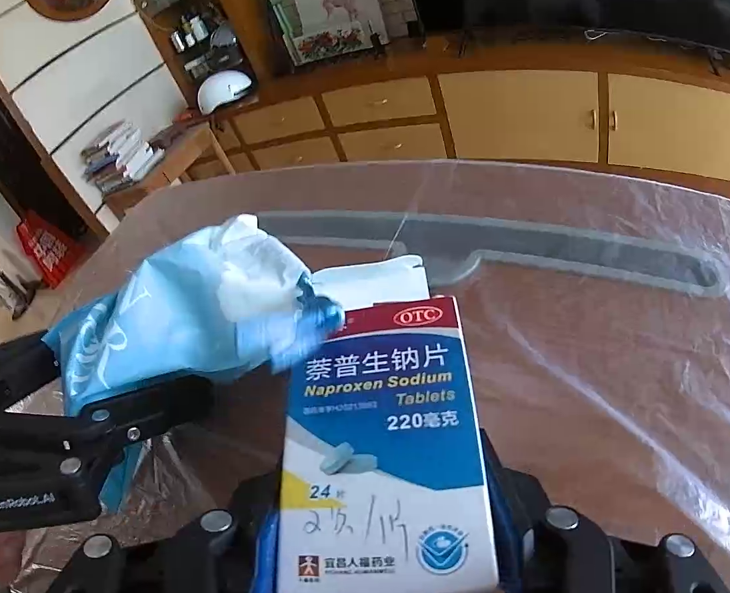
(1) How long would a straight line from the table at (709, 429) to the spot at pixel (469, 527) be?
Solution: 9.6 cm.
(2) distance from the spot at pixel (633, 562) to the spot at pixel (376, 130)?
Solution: 163.4 cm.
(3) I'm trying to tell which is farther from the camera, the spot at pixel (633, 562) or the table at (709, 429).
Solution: The table at (709, 429).
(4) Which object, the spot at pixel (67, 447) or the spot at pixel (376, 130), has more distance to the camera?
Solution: The spot at pixel (376, 130).
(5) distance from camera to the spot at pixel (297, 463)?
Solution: 9.1 cm.
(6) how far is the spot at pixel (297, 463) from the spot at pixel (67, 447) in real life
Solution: 8.1 cm.
